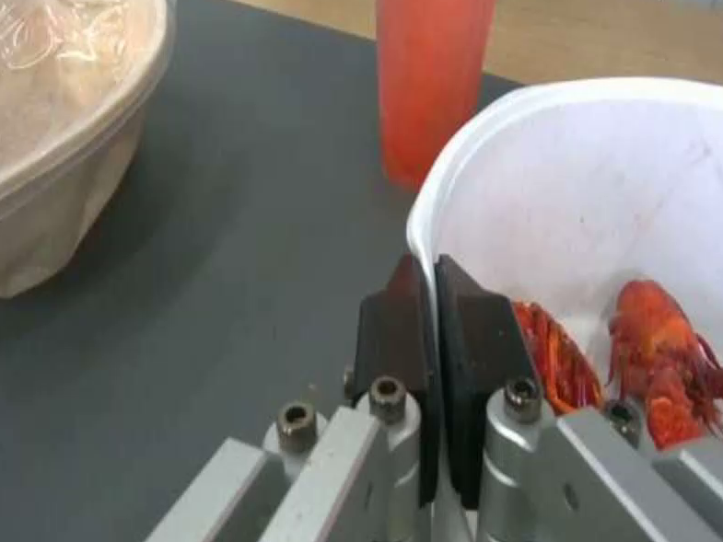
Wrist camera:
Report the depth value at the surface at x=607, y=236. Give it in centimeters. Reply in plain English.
The surface at x=607, y=236 sits 19 centimeters from the camera.

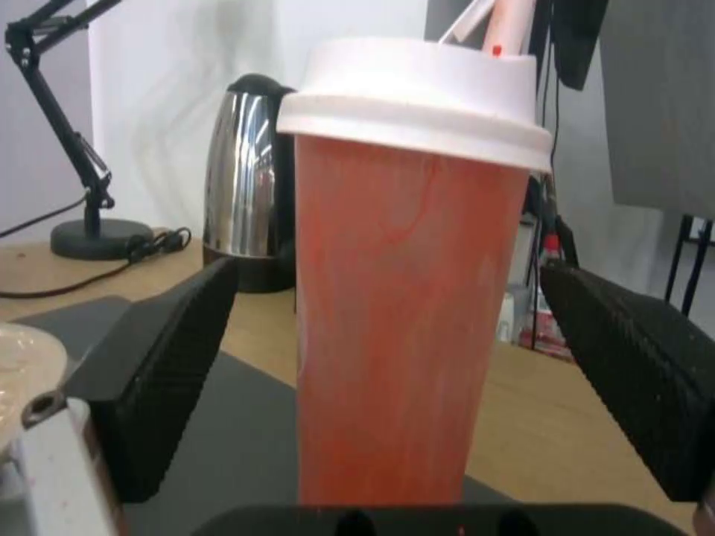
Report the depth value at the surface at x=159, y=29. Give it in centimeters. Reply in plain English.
The surface at x=159, y=29 sits 76 centimeters from the camera.

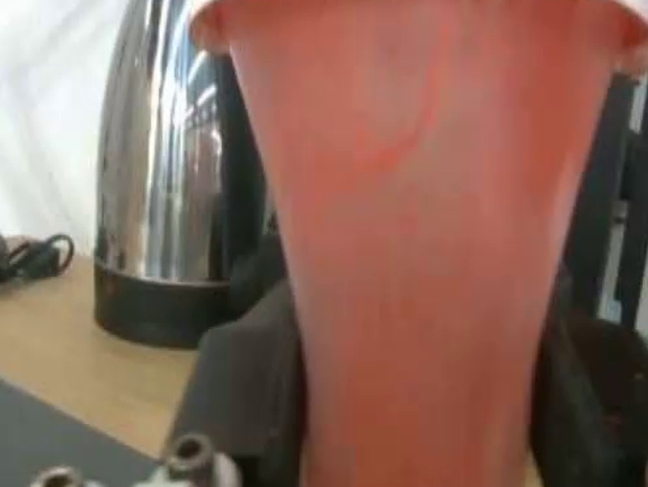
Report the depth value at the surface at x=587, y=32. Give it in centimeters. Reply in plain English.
The surface at x=587, y=32 sits 9 centimeters from the camera.

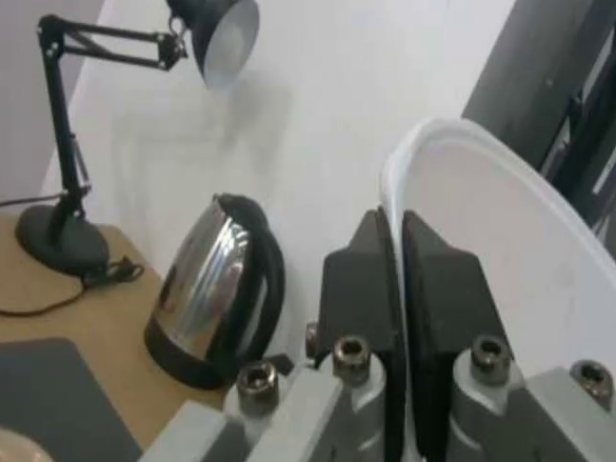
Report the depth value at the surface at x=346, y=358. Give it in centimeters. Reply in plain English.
The surface at x=346, y=358 sits 9 centimeters from the camera.

